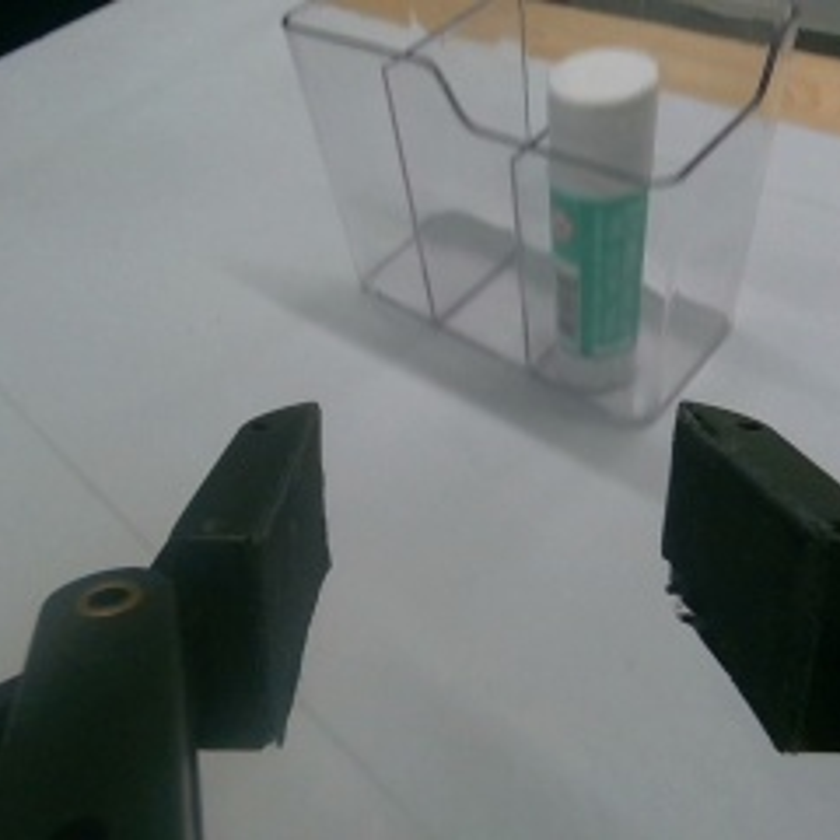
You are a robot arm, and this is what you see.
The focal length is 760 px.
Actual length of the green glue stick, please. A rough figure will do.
9 cm
